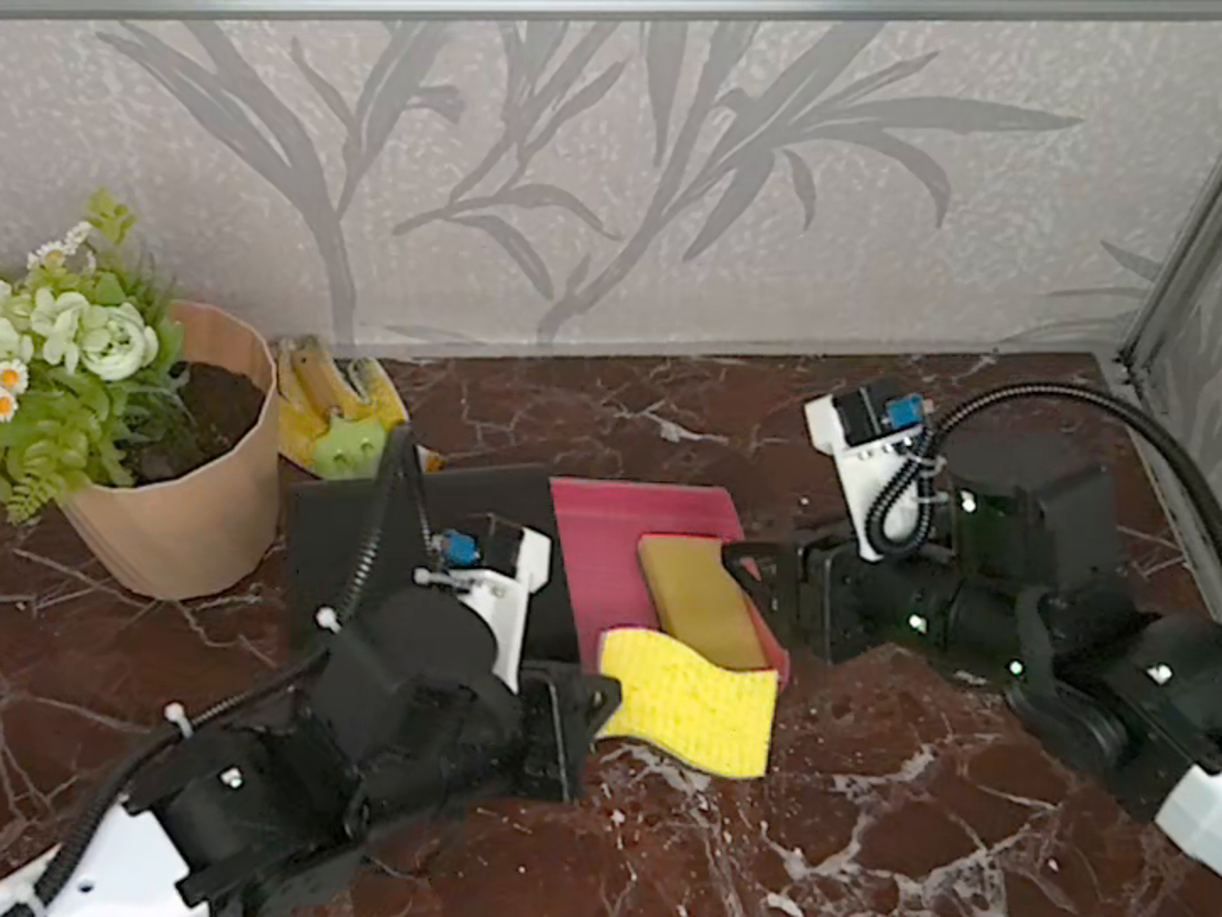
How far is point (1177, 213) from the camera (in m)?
1.143
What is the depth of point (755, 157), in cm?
110.2
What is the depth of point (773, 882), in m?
0.899
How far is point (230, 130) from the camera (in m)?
1.082
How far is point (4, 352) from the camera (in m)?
0.804
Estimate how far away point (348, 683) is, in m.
0.529
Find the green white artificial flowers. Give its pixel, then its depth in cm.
(44, 374), 81.3 cm
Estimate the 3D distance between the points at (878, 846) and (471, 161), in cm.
65.8
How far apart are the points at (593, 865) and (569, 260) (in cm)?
56.5
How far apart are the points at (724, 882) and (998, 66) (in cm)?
69.9
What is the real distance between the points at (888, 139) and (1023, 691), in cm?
67.7
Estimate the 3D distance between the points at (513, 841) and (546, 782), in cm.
31.6
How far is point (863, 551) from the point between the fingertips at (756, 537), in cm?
10.5
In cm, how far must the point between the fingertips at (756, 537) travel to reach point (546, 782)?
21.5
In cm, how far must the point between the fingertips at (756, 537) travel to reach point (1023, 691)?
22.1
